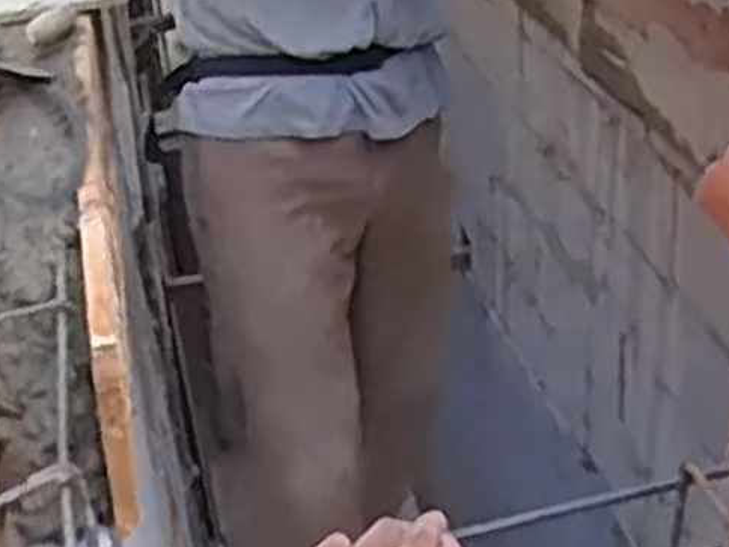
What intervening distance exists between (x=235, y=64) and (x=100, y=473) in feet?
2.012

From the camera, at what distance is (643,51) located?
172.1 centimetres

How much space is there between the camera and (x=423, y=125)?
4.713 feet

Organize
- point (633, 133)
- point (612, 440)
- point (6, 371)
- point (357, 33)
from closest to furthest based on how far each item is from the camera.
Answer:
point (6, 371)
point (357, 33)
point (633, 133)
point (612, 440)

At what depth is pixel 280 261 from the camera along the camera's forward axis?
1377mm

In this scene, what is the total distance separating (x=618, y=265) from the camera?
2.071m

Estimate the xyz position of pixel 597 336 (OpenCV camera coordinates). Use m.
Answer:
(0.447, 0.121, 2.249)

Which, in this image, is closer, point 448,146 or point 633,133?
point 633,133

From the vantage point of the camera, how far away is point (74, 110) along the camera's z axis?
1.160 m

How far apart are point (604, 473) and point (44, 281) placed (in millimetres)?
1567

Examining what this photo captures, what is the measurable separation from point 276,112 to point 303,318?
0.242 meters

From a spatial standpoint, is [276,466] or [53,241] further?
[276,466]

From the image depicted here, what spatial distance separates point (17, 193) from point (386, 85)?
0.516m

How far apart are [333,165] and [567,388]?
1218mm

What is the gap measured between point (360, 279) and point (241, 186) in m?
0.249

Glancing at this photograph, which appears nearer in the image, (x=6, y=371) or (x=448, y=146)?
(x=6, y=371)

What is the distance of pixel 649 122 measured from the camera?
70.31 inches

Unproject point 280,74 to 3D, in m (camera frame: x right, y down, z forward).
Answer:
(-0.095, -0.226, 1.322)

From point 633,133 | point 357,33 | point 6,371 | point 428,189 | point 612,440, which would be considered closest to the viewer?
point 6,371

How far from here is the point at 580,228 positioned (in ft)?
7.325

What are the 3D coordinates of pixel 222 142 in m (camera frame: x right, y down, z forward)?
(-0.162, -0.150, 1.330)

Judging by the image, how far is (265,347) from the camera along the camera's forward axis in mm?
1402

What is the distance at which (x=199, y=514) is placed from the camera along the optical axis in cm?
252.9
